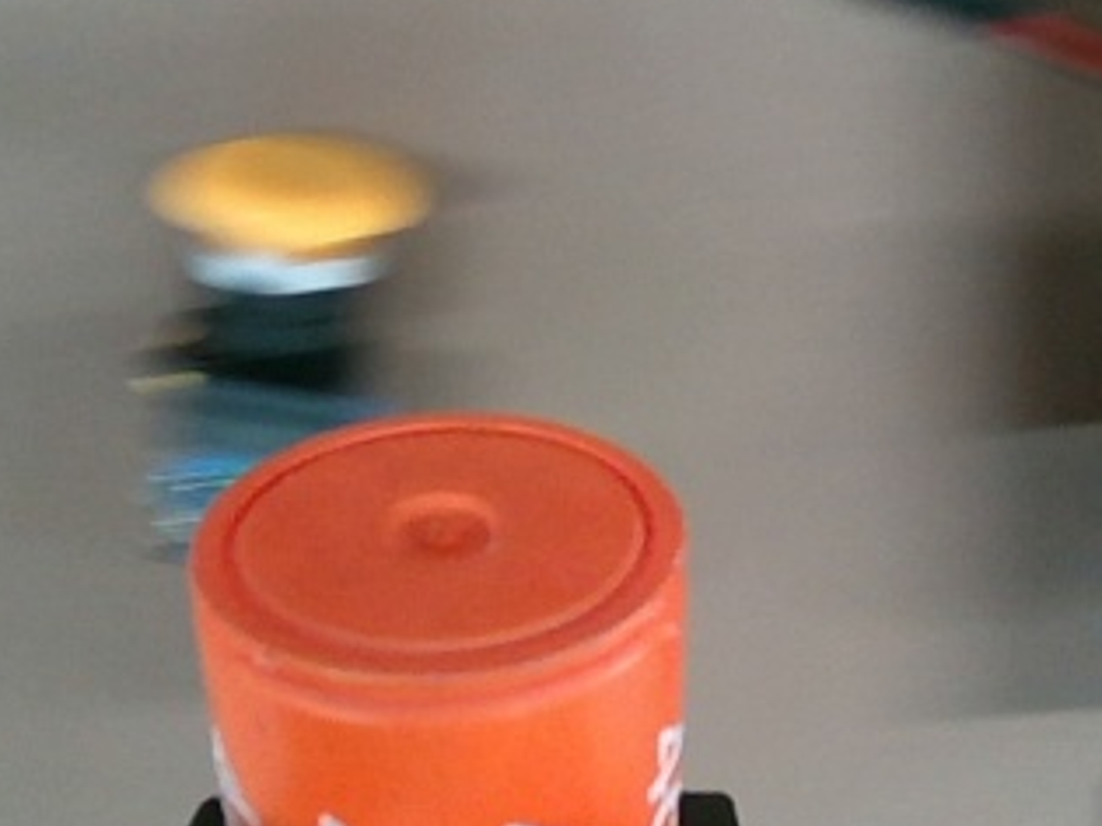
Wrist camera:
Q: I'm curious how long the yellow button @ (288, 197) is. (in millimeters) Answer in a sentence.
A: Judging from the image, the yellow button @ (288, 197) is about 54 mm long.
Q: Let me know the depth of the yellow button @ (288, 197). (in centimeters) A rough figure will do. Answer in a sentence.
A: The distance between the lens and the yellow button @ (288, 197) is 23 cm.
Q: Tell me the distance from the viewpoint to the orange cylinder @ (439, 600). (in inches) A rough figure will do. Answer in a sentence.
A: The orange cylinder @ (439, 600) has a depth from the camera of 4 in.
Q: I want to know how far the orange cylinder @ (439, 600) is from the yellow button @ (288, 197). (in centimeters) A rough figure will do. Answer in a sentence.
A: The 3D distance between the orange cylinder @ (439, 600) and the yellow button @ (288, 197) comes to 13 cm.
